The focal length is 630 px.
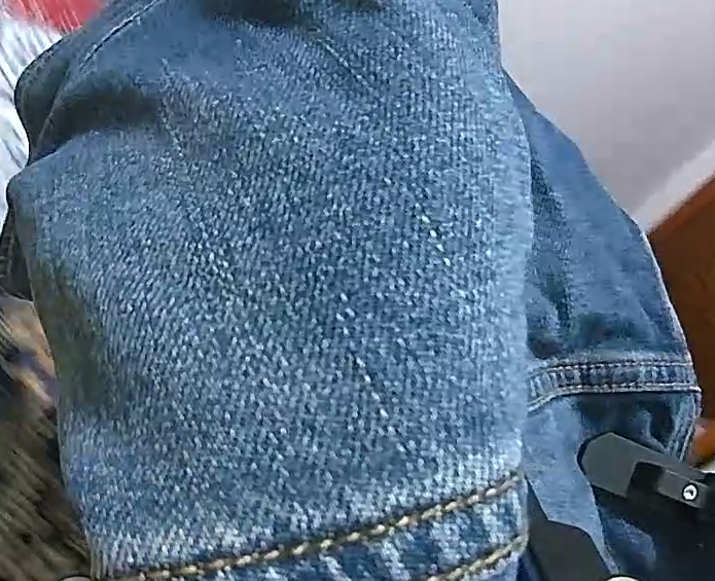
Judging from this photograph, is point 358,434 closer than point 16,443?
Yes

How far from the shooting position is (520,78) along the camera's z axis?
5.294ft

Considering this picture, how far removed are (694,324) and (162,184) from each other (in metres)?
2.167

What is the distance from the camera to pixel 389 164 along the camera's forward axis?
87mm

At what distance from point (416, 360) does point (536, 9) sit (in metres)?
1.601

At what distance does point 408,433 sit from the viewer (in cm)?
7.5

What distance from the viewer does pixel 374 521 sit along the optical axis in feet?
0.230

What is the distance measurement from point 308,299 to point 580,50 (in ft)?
5.720

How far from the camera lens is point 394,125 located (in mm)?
89

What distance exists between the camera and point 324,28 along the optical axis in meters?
0.095

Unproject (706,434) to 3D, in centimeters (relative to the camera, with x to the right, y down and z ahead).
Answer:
(77.9, 31.3, 123.5)

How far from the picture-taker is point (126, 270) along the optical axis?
0.083m

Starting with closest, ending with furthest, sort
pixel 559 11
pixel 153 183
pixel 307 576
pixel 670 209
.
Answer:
1. pixel 307 576
2. pixel 153 183
3. pixel 559 11
4. pixel 670 209

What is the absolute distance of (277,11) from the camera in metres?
0.099

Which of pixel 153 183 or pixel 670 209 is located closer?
pixel 153 183

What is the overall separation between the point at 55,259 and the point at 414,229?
0.172 ft

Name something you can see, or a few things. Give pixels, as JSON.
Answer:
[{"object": "blue denim jeans", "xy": [289, 307]}]

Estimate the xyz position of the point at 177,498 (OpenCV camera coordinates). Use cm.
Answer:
(-2.2, 2.5, 7.1)
